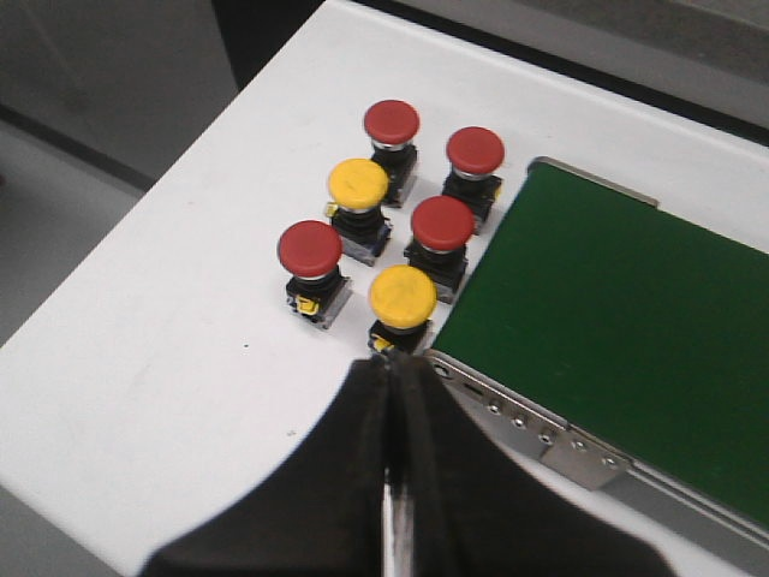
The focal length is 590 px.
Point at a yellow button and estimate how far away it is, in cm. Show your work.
Position in the image: (401, 295)
Endpoints: (380, 274), (426, 320)
Size in pixels = √((426 - 380)² + (320 - 274)²) = 65 px
Physical size ≈ 3.7 cm
Depth = focal length · physical size / size in pixels = 590 · 3.7 / 65 = 33.6 cm
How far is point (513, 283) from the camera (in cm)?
33.6
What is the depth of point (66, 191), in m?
1.484
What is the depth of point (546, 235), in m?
0.352
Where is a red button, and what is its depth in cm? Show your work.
Position in the image: (308, 245)
Endpoints: (278, 248), (341, 248)
Size in pixels = 341 - 278 = 63 px
Physical size ≈ 3.7 cm
Depth = focal length · physical size / size in pixels = 590 · 3.7 / 63 = 34.7 cm
